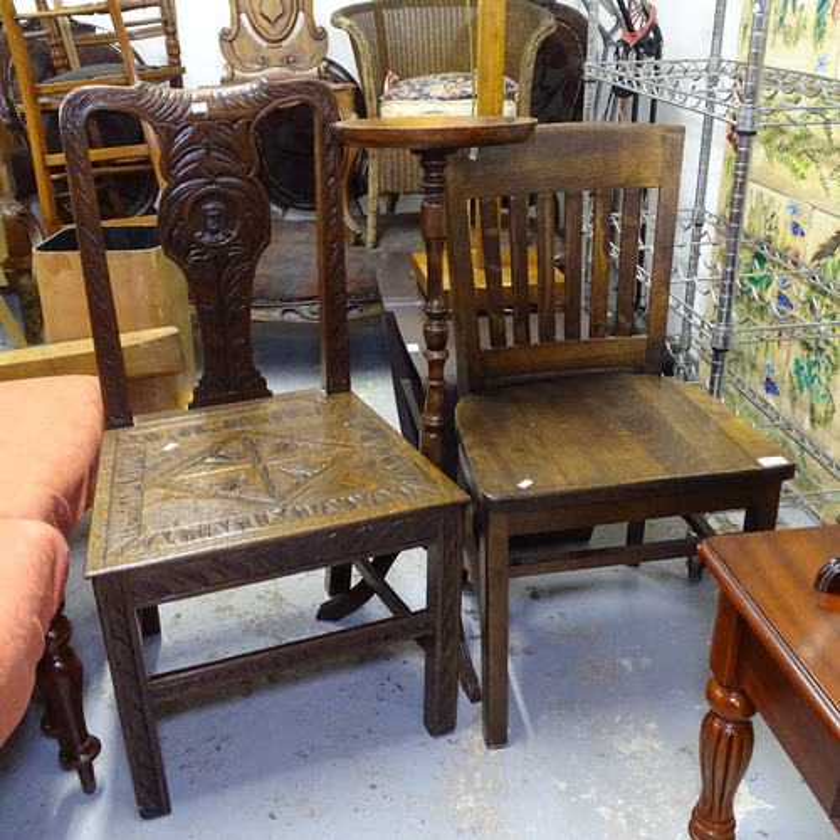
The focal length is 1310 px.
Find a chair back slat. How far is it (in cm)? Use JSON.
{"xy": [212, 224], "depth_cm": 215.1}
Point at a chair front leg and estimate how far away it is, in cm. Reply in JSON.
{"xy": [494, 627], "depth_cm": 204.2}
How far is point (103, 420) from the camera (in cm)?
229.3
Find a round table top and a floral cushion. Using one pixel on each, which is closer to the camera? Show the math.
Round table top: at (434, 131), depth ~ 190.8 cm
Floral cushion: at (435, 88), depth ~ 357.4 cm
Comparison: 190.8 < 357.4
Answer: round table top
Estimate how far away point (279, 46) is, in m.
3.967
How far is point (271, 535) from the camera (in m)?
1.873
